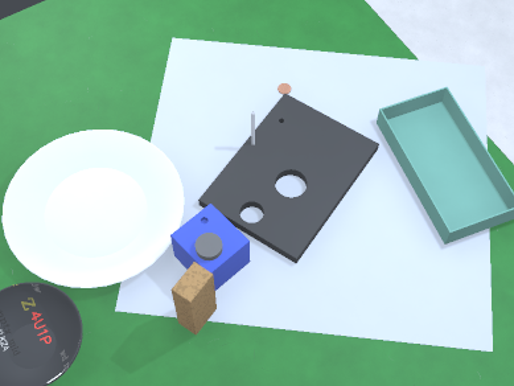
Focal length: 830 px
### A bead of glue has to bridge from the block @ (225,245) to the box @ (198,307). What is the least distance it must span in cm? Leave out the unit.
1

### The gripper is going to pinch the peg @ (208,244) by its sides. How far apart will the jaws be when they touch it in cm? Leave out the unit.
3

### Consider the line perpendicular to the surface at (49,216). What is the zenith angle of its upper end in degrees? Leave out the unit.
2

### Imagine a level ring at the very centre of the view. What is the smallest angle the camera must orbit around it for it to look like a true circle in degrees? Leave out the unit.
30

